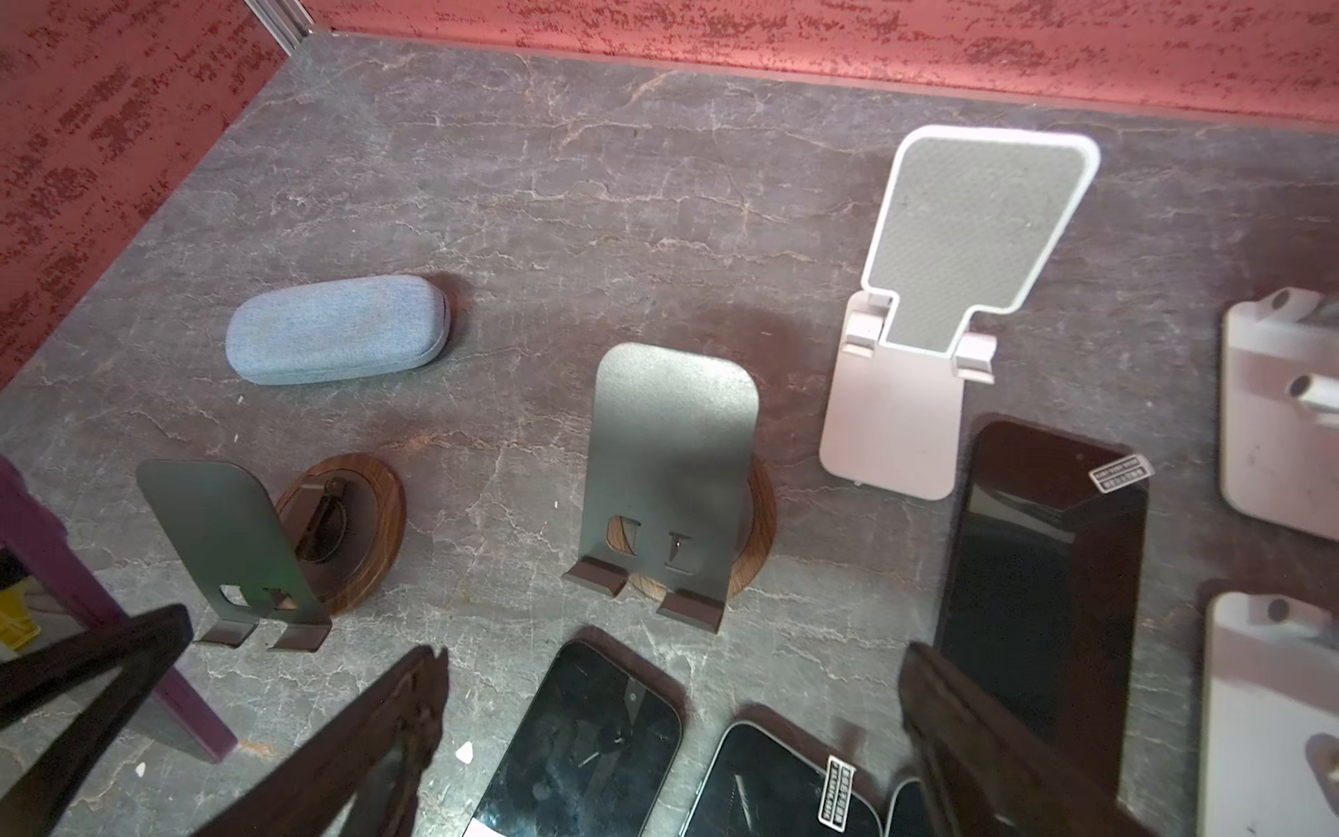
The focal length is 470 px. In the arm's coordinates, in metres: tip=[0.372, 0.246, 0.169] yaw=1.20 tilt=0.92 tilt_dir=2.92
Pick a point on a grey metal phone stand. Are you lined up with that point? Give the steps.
Grey metal phone stand: pixel (676, 402)
Going straight down, the gripper lands at: (721, 655)
Gap right in the picture ≈ -0.004 m
Gap up in the picture ≈ 0.084 m
Picture right, in the arm's axes = (cos(yaw), sin(yaw)) = (cos(1.20), sin(1.20)) = (0.362, 0.932)
Picture up, in the arm's axes = (-sin(yaw), cos(yaw)) = (-0.932, 0.362)
Move = gap right × picture right + gap up × picture up = -0.004 × (0.362, 0.932) + 0.084 × (-0.932, 0.362) = (-0.080, 0.027) m
Target = tip + move = (0.372, 0.246) + (-0.080, 0.027) = (0.292, 0.273) m
Length of the move = √((-0.080)² + 0.027²) = 0.084 m
Lined up (within 0.02 m)? 0.084 ≥ 0.02, so no
